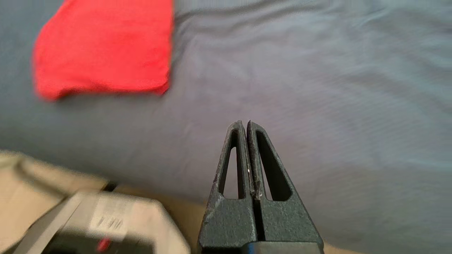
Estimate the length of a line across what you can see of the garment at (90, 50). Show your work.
Physical size ~ 23.0 cm
Edges: (33, 50), (171, 50)
Apparent size = 171 - 33 = 138 px
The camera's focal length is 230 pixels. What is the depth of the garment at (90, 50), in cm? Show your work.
Depth = focal length * physical size / apparent size = 230 * 23.0 / 138 = 38.3 cm
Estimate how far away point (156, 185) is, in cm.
35.4
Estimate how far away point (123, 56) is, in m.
0.368
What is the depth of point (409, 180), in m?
0.311
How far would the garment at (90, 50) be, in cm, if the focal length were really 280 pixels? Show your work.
Depth = focal length * physical size / apparent size = 280 * 23.0 / 138 = 46.7 cm
